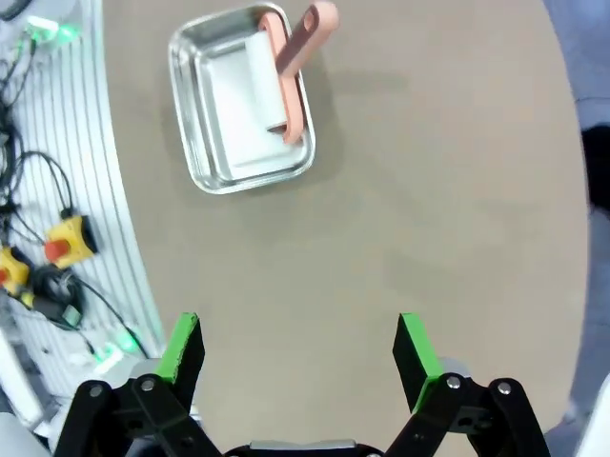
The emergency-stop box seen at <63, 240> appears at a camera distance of 501 millimeters.
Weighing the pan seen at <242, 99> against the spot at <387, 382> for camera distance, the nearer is the pan seen at <242, 99>.
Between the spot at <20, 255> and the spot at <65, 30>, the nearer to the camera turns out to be the spot at <65, 30>.
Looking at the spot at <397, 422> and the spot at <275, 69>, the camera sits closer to the spot at <275, 69>.
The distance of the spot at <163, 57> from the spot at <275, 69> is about 165 millimeters.
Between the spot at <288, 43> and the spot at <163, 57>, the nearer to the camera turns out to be the spot at <288, 43>.
